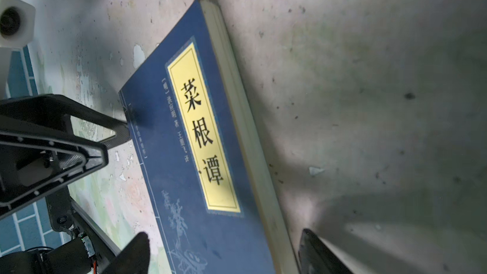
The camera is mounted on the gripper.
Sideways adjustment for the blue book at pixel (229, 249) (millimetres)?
right by 6 mm
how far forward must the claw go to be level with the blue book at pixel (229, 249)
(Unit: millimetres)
around 13 mm
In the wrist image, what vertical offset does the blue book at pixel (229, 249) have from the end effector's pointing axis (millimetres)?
down by 25 mm
